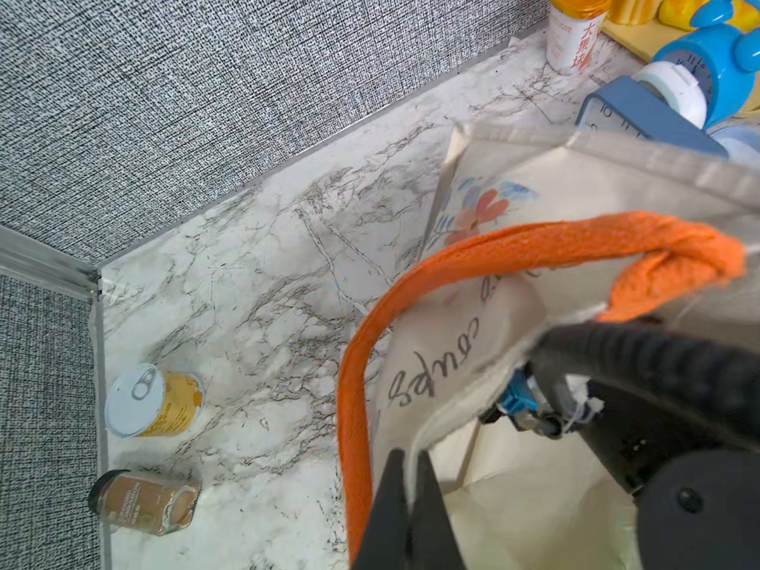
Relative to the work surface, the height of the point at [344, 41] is four inches.
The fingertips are eleven inches off the work surface.
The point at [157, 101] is five inches above the work surface.
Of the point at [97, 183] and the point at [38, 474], the point at [97, 183] is higher.
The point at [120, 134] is five inches above the work surface.
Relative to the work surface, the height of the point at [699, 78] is three inches.
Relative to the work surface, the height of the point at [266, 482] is zero inches.
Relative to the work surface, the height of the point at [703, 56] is three inches.
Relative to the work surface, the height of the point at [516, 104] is zero inches.
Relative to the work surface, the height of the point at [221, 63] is five inches.
